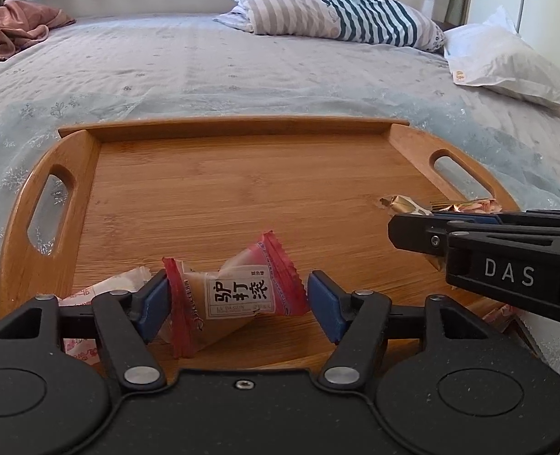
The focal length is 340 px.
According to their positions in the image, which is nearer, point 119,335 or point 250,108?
point 119,335

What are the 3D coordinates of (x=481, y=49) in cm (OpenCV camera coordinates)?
(69.3, -56.2, 88.0)

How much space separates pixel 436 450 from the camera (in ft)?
0.138

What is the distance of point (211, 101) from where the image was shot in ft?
1.284

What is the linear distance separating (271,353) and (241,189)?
13.4 cm

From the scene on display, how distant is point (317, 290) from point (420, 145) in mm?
267

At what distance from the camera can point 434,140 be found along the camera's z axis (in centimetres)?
32.0

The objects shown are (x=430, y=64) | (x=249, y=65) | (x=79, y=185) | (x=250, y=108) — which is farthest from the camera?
(x=430, y=64)

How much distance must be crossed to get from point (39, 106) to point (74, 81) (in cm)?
18.3

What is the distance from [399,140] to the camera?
350mm

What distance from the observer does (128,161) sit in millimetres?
259

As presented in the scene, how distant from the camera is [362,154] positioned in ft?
1.060

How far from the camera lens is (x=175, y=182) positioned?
24.7 centimetres

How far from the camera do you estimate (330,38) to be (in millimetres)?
1028

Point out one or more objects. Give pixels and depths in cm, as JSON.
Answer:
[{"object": "red-ended candy packet", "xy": [235, 298], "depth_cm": 14.3}, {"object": "wooden tray", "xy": [246, 198], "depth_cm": 24.3}]

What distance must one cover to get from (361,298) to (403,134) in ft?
0.981

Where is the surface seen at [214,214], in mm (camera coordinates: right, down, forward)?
(-43, -8, 225)

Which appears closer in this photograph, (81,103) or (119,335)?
(119,335)
